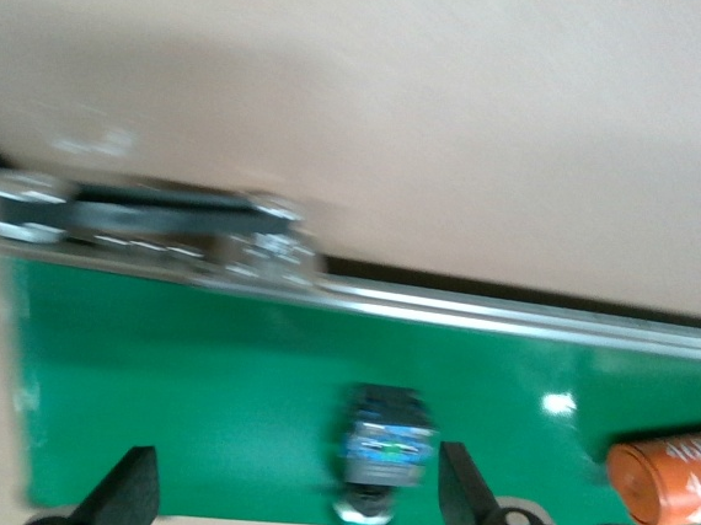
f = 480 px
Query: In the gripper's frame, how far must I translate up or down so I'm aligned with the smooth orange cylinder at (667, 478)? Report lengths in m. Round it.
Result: Down 0.06 metres
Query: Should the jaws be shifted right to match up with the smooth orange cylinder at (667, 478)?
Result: Yep
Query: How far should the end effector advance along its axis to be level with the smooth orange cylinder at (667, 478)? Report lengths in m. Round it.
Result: 0.09 metres
